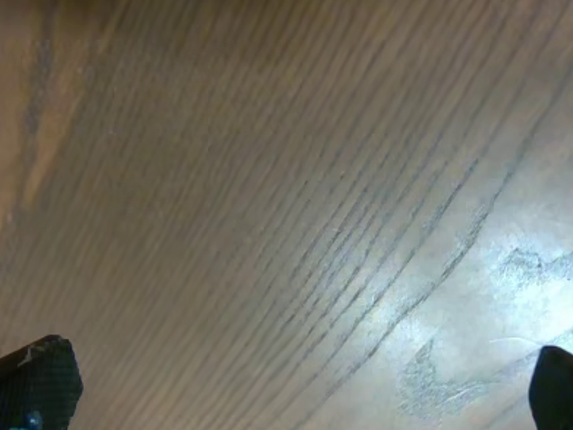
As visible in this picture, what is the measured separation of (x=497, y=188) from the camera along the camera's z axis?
18.5cm

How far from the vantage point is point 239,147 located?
18.9 cm

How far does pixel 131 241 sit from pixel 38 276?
5.0 cm

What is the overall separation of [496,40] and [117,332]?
204 mm

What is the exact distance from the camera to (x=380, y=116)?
0.180 m

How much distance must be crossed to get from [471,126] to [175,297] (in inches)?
5.70

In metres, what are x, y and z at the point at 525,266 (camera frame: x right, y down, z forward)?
(0.100, 0.021, 0.196)

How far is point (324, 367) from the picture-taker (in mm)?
223

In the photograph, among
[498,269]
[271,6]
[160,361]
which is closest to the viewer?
[271,6]

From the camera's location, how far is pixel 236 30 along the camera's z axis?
0.570 ft

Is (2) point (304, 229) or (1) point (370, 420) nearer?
(2) point (304, 229)

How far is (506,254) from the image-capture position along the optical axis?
195 millimetres

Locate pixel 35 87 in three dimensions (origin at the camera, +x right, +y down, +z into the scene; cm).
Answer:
(-9.9, -5.1, 18.9)

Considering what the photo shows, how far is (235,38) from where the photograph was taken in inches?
6.88

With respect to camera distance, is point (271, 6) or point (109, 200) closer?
point (271, 6)

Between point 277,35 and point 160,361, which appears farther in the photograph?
point 160,361

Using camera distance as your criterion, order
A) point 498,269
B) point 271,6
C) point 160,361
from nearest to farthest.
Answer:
1. point 271,6
2. point 498,269
3. point 160,361

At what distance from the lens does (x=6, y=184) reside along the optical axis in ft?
0.673

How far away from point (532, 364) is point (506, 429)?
0.126 ft

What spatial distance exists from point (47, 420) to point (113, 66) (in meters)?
0.136

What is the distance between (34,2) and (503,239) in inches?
8.05

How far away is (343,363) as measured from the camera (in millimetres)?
221

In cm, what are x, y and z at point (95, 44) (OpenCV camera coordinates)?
(-7.2, -6.5, 18.1)
